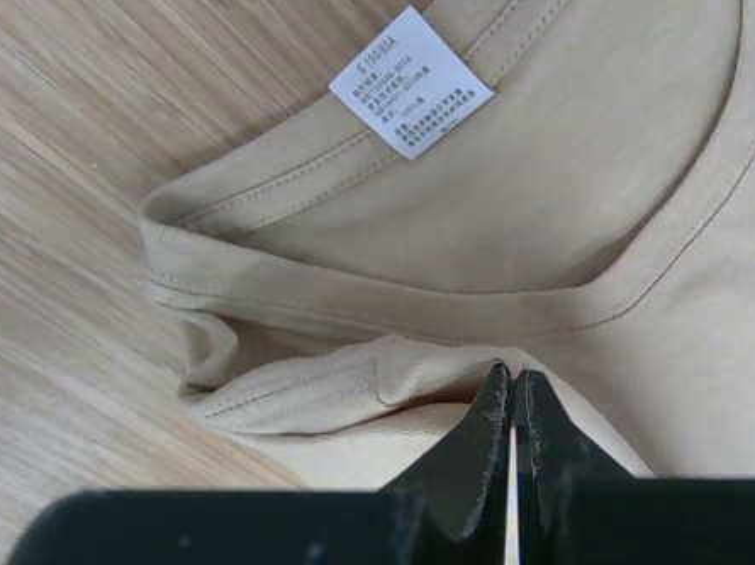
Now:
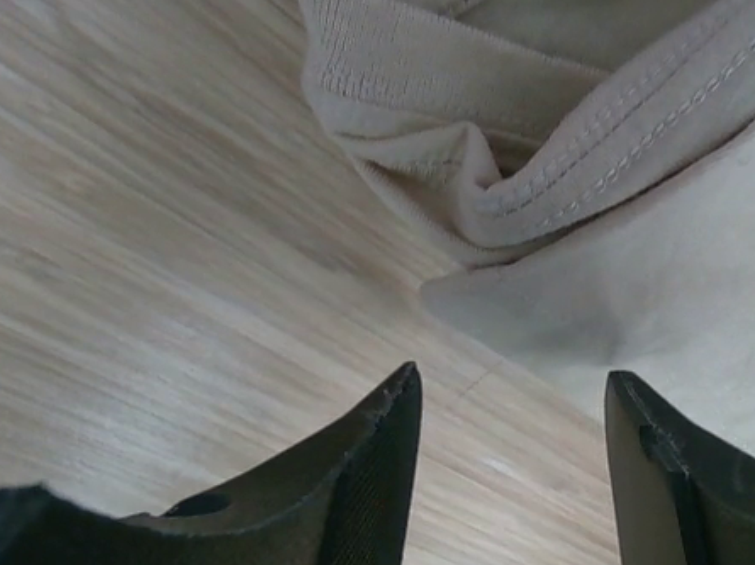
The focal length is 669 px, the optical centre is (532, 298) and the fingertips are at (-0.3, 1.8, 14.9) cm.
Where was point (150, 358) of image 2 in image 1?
[17, 416]
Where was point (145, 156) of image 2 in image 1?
[30, 285]
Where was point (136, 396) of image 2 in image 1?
[5, 443]
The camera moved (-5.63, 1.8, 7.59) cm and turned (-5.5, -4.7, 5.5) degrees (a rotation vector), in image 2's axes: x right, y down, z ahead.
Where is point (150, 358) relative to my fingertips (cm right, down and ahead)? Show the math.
Same point in image 1: (17, 416)
Lens distortion: small, but the parallax is too slight for a reliable depth
Estimated depth ≈ 15.8 cm
Right of the camera = (x − centre x) × depth ÷ focal length = (150 − 532) × 15.8 ÷ 669 = -9.0 cm
Down from the camera = (y − centre y) × depth ÷ focal length = (358 − 298) × 15.8 ÷ 669 = 1.4 cm
From the fingertips = (right, down, depth) − fingertips = (-9.0, 1.4, 15.8) − (-0.3, 1.8, 14.9) = (-8.7, -0.4, 0.9) cm
If I closed now, would that point be between the fingertips? no
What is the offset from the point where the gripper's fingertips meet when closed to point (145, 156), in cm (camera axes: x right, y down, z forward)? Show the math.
Same point in image 1: (30, 285)
Lens distortion: small
Corrected for the turn = (30, 285) rotated by (5.5, 4.7, -5.5) degrees = (108, 266)
Disparity in y = 266 − 156 = 110 px
Pixels from centre = 266 − 298 = -32 px
Depth = (focal length × move down − pixels from centre × move ahead) ÷ disparity = (669 × 1.8 − (-32) × 7.59) ÷ 110 = (1204.2 − (-242.88)) ÷ 110 = 1447.08 ÷ 110 = 13.2 cm
Right of the camera = (x − centre x) × depth ÷ focal length = (145 − 532) × 13.2 ÷ 669 = -7.6 cm
Down from the camera = (y − centre y) × depth ÷ focal length = (156 − 298) × 13.2 ÷ 669 = -2.8 cm
From the fingertips = (right, down, depth) − fingertips = (-7.6, -2.8, 13.2) − (-0.3, 1.8, 14.9) = (-7.3, -4.6, -1.7) cm
If I closed now, would that point be between the fingertips? no
